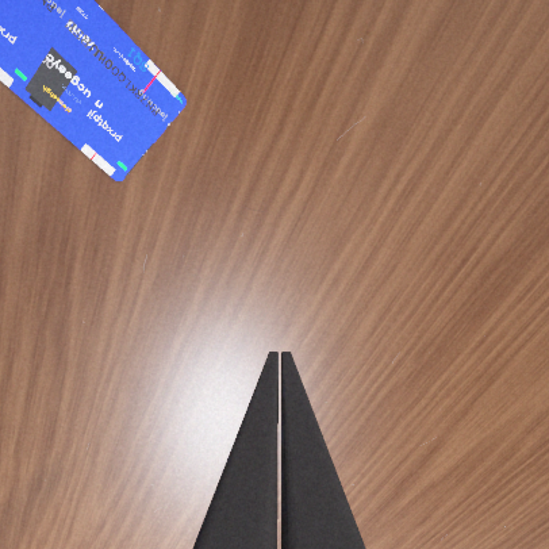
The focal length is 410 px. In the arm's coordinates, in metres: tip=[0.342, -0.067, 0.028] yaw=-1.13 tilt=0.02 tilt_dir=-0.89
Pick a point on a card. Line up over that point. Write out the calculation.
Card: at (73, 73)
Where the gripper would land: (275, 220)
Offset right in the image ~ -0.089 m
Offset up in the image ~ 0.066 m
Image right, in the arm's axes = (cos(yaw), sin(yaw)) = (cos(-1.13), sin(-1.13)) = (0.427, -0.904)
Image up, in the arm's axes = (-sin(yaw), cos(yaw)) = (0.904, 0.427)
Move = offset right * image right + offset up * image up = -0.089 * (0.427, -0.904) + 0.066 * (0.904, 0.427) = (0.022, 0.109) m
New position = tip + move = (0.342, -0.067) + (0.022, 0.109) = (0.364, 0.042) m
Distance to move = sqrt(0.022**2 + 0.109**2) = 0.111 m
Lined up before moving (within 0.02 m)? 0.111 >= 0.02, so no
